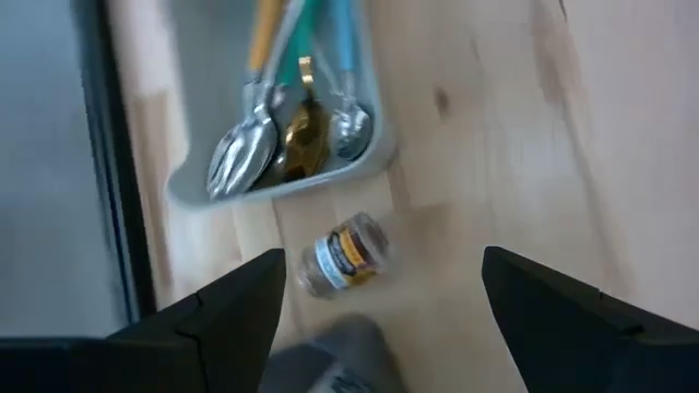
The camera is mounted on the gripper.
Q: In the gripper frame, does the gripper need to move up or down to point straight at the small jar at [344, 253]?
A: down
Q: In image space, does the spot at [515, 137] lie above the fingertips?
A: yes
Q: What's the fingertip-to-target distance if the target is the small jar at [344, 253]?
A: 0.112m
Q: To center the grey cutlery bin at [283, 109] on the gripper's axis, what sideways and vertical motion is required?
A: 0.060m left, 0.030m up
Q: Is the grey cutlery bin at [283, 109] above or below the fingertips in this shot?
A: above
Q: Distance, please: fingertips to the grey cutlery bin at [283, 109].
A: 0.175m
